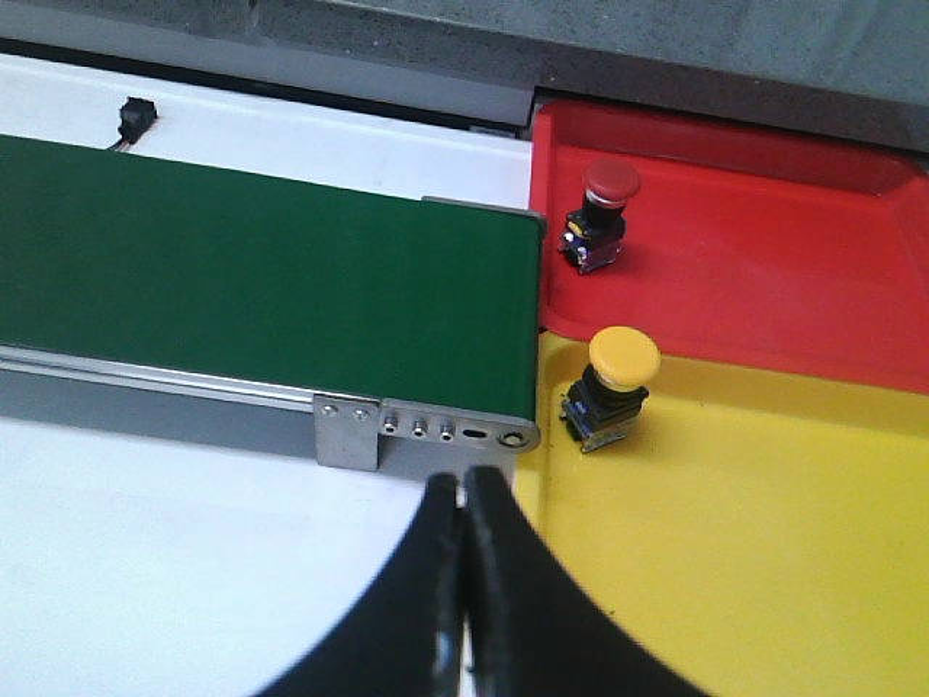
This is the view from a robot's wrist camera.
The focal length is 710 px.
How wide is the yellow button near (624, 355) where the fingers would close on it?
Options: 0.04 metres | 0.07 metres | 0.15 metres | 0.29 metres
0.04 metres
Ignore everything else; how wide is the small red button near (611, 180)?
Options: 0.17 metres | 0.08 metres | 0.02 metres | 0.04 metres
0.04 metres
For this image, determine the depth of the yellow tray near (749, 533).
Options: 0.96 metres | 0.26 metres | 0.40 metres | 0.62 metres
0.40 metres
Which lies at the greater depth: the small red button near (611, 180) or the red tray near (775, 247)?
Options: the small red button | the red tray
the red tray
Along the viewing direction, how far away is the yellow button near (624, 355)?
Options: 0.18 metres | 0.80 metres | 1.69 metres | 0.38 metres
0.38 metres
